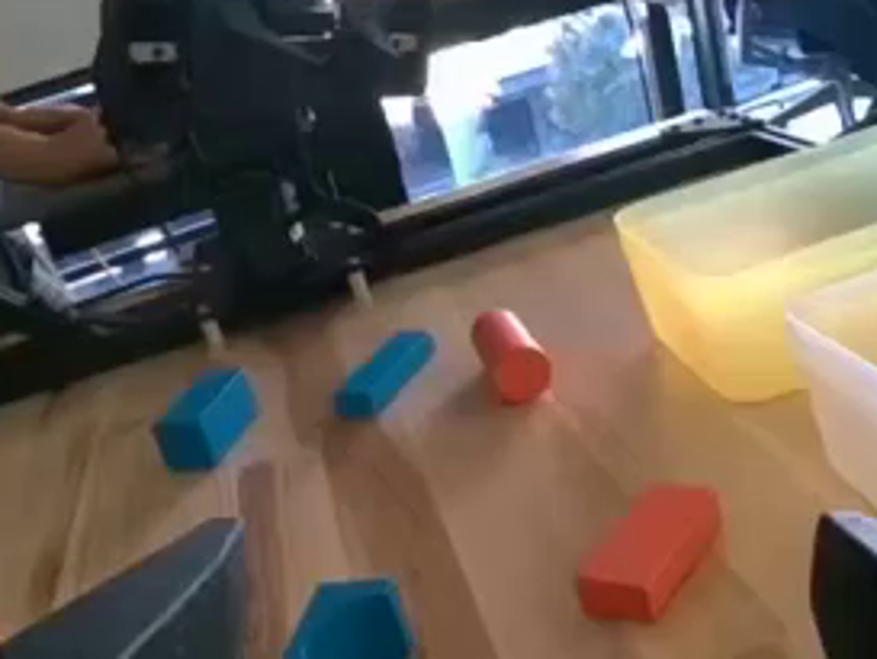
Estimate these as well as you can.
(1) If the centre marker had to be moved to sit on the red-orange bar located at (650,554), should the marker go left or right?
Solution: right
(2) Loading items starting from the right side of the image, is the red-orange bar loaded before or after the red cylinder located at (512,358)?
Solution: before
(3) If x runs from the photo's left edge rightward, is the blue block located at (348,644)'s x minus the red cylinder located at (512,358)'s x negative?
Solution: yes
